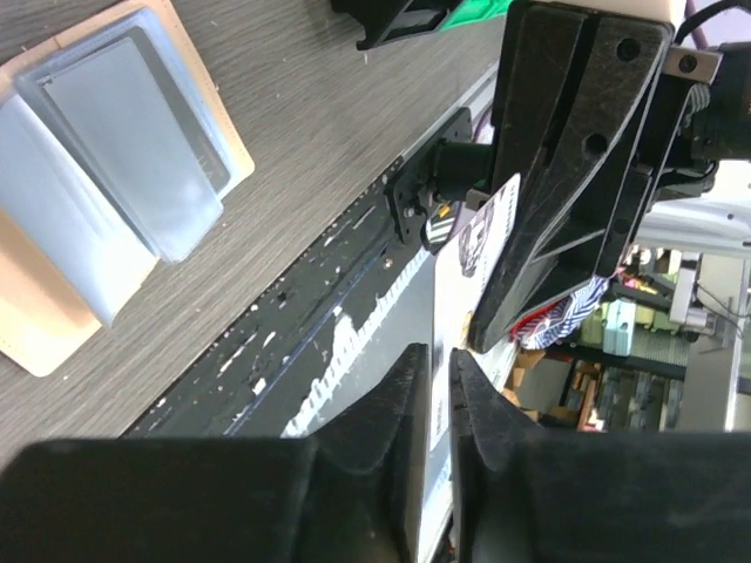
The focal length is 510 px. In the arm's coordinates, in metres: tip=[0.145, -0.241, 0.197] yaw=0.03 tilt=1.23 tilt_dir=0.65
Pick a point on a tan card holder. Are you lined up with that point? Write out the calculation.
Tan card holder: at (13, 299)
Going straight down, the gripper lands at: (73, 280)
Gap right in the picture ~ -0.019 m
Gap up in the picture ~ -0.004 m
Picture right, in the arm's axes = (cos(yaw), sin(yaw)) = (cos(0.03), sin(0.03)) = (1.000, 0.030)
Picture up, in the arm's axes = (-sin(yaw), cos(yaw)) = (-0.030, 1.000)
Move = gap right * picture right + gap up * picture up = -0.019 * (1.000, 0.030) + (-0.004) * (-0.030, 1.000) = (-0.019, -0.005) m
Target = tip + move = (0.145, -0.241) + (-0.019, -0.005) = (0.126, -0.246) m
Distance to move = sqrt((-0.019)**2 + (-0.005)**2) = 0.01965 m
Lined up (within 0.02 m)? 0.01965 < 0.02, so yes
